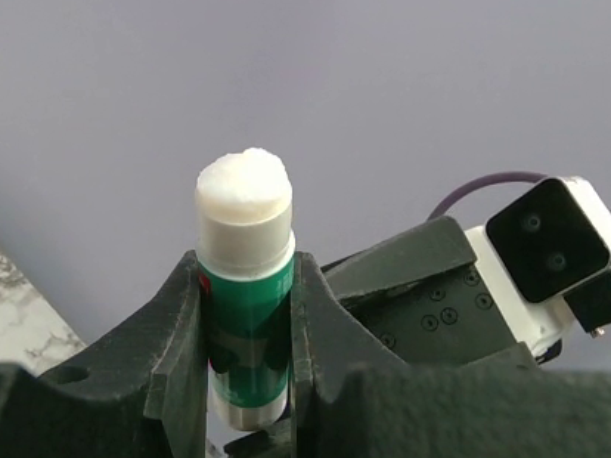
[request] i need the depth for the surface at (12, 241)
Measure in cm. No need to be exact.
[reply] 77
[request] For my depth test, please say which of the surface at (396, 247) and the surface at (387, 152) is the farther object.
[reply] surface at (387, 152)
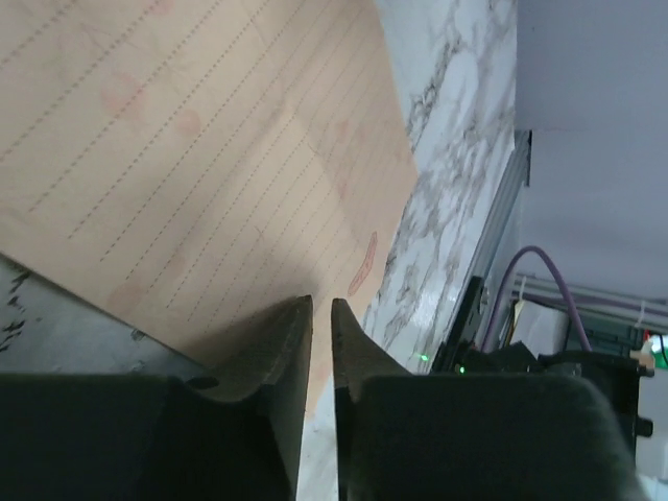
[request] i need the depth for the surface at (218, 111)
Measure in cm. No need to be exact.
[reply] 10
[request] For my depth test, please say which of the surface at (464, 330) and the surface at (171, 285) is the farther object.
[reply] surface at (464, 330)
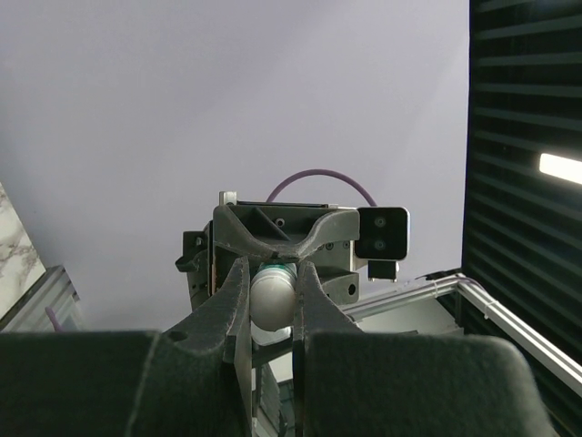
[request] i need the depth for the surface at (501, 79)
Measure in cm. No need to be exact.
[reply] 226
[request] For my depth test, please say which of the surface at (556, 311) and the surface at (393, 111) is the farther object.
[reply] surface at (556, 311)
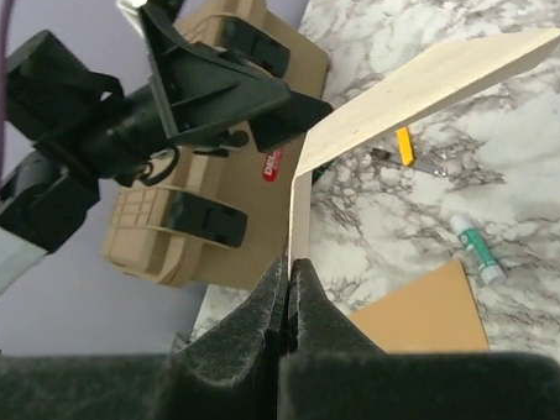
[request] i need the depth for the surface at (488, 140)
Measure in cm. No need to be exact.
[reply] 50
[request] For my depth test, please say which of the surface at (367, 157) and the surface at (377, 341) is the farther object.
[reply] surface at (367, 157)
